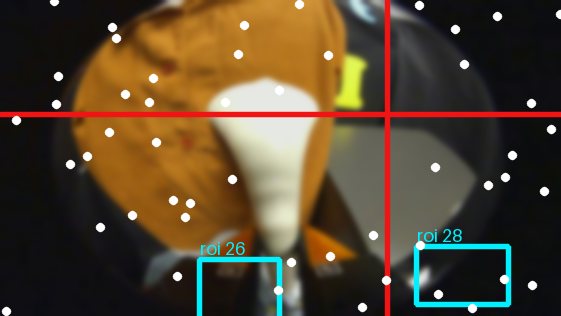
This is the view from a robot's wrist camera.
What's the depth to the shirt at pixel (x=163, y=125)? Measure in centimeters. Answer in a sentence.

The range from the camera to the shirt at pixel (x=163, y=125) is 13.8 centimeters.

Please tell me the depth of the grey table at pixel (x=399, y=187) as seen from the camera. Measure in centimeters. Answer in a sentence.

The distance from the camera to the grey table at pixel (x=399, y=187) is 17.2 centimeters.

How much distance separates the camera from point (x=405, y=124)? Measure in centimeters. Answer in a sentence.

The camera is separated from point (x=405, y=124) by 70.9 centimeters.

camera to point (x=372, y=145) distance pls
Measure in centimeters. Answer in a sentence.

Relative to the camera, point (x=372, y=145) sits at a depth of 26.6 centimeters.

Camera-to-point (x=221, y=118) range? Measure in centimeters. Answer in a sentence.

The depth of point (x=221, y=118) is 13.3 centimeters.

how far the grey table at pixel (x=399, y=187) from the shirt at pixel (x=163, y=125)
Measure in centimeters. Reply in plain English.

Straight-line distance, the grey table at pixel (x=399, y=187) to the shirt at pixel (x=163, y=125): 32.4 centimeters.

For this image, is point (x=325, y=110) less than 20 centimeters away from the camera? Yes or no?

Yes.

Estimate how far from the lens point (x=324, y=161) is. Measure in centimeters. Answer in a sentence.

Along the camera's viewing axis, point (x=324, y=161) is 19.7 centimeters out.

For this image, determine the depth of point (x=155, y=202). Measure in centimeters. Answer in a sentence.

The depth of point (x=155, y=202) is 17.5 centimeters.

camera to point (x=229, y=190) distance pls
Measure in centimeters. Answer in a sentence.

The estimated depth of point (x=229, y=190) from the camera is 19.5 centimeters.

